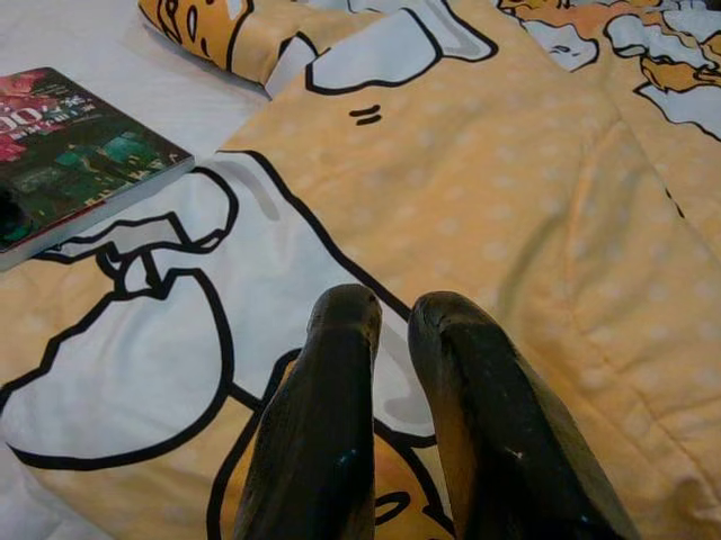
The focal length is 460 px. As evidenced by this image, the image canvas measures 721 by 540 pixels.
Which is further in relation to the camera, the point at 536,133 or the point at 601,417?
the point at 536,133

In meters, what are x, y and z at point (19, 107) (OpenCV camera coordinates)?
(-0.265, -0.125, 0.357)

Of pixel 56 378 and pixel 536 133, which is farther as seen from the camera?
pixel 536 133

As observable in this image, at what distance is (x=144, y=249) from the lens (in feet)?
0.862

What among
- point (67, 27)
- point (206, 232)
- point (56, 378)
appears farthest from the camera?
point (67, 27)

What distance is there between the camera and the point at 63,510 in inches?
8.75

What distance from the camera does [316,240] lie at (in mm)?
267

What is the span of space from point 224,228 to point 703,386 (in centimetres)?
27.0

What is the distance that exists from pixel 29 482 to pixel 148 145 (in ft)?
0.717

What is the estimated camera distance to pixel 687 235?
0.888 feet

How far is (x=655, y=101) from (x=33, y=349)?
20.90 inches

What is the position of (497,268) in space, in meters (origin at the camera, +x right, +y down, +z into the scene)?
(0.071, 0.000, 0.235)

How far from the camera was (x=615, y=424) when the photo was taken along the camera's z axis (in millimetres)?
224

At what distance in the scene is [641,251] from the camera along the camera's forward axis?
0.845 ft

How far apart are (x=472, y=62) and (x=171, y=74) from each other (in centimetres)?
27.2

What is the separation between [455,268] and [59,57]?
43.0 centimetres

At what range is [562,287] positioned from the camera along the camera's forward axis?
239 millimetres

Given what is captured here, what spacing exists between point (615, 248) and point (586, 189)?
0.037m

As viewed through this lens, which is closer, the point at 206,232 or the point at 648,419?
the point at 648,419

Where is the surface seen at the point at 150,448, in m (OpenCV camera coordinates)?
(-0.095, 0.082, 0.208)

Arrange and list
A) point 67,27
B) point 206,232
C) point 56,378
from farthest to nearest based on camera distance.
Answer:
point 67,27
point 206,232
point 56,378

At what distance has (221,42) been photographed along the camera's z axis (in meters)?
0.399

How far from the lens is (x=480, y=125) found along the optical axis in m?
0.295
